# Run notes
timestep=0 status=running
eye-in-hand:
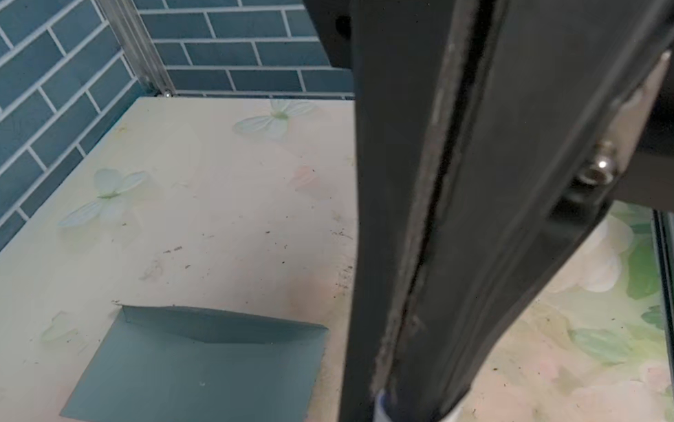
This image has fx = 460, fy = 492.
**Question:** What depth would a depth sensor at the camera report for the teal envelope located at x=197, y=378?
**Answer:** Somewhere near 40.3cm.

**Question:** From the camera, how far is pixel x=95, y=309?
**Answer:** The camera is 48.6cm from pixel x=95, y=309.

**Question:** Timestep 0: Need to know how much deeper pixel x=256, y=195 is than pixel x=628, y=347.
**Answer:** Approximately 22.0cm.

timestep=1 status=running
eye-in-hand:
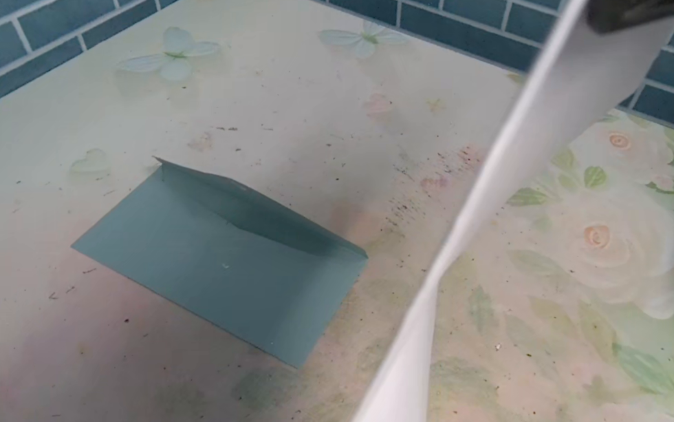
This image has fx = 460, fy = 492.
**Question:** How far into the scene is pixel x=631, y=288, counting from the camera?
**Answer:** Maybe 37.5cm.

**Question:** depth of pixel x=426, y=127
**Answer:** Somewhere near 51.9cm.

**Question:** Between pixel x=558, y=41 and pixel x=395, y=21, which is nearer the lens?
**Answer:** Pretty sure it's pixel x=558, y=41.

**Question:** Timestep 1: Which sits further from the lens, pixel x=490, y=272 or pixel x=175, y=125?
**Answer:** Pixel x=175, y=125, by depth.

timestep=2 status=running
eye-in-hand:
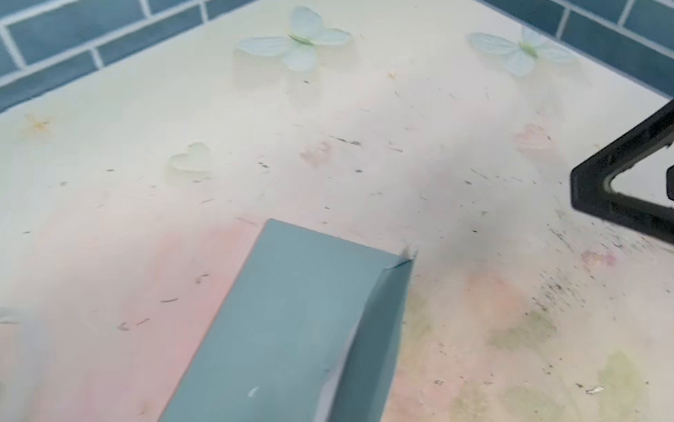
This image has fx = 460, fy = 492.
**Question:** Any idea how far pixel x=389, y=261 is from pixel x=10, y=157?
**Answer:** They're about 31.3cm apart.

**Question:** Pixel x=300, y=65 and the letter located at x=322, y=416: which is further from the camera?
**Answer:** The farther one is pixel x=300, y=65.

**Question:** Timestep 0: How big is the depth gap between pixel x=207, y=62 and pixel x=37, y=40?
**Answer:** Depth difference is 13.7cm.

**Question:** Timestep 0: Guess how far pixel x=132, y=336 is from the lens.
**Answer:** The camera is 45.1cm from pixel x=132, y=336.

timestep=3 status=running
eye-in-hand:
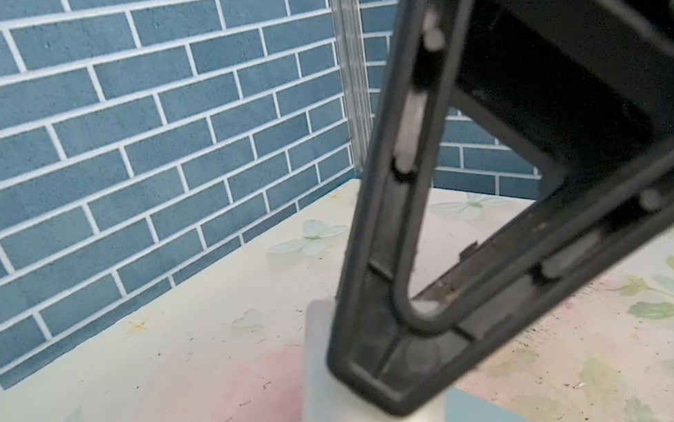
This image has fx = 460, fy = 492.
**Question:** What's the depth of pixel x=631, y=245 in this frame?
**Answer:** The depth is 6.3cm.

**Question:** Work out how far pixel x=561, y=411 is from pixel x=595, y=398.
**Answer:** About 3.1cm apart.

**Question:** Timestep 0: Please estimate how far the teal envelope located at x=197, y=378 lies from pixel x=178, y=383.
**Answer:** I get 1.8cm.

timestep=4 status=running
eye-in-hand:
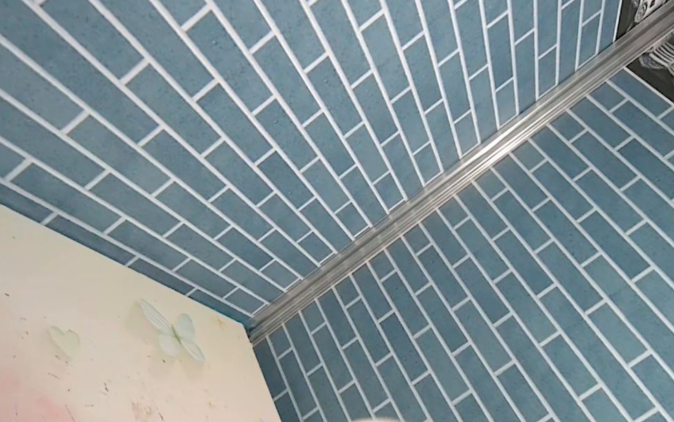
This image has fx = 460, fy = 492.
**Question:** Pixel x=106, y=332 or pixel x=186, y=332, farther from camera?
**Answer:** Pixel x=186, y=332.

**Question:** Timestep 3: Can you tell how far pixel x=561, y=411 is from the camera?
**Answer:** Somewhere near 32.3cm.

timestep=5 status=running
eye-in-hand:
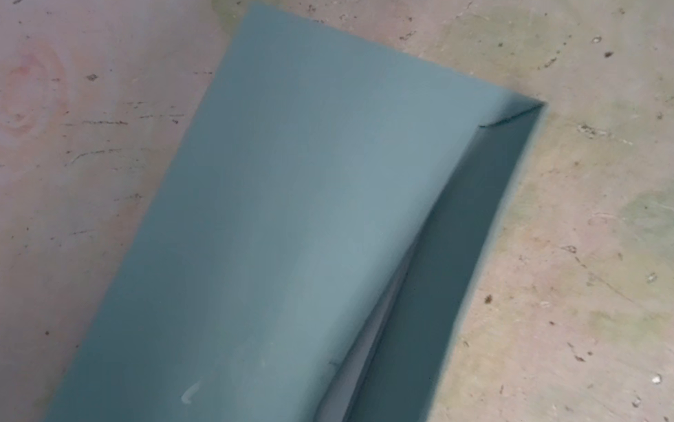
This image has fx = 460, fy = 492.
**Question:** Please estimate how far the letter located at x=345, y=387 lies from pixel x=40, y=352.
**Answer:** Looks like 10.4cm.

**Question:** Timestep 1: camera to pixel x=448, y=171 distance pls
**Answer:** I'd say 47.1cm.

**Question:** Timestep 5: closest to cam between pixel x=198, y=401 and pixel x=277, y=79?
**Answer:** Pixel x=198, y=401, I think.

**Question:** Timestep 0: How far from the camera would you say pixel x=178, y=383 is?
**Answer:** I'd say 40.4cm.

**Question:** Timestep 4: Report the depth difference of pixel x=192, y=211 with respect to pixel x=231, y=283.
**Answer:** Close to -13.5cm.

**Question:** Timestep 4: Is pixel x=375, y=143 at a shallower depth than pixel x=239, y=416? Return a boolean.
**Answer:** false

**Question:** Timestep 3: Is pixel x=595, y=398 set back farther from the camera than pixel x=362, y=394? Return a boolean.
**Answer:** true

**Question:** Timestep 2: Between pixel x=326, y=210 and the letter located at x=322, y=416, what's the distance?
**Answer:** ~15.3cm

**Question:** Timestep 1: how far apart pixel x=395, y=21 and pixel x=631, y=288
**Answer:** I'd say 51.2cm.

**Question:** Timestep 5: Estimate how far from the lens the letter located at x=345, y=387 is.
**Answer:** Looks like 13.4cm.

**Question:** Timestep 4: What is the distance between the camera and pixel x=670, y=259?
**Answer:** Maybe 65.3cm.

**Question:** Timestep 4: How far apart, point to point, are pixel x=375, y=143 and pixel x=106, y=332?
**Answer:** About 44.0cm, straight-line.

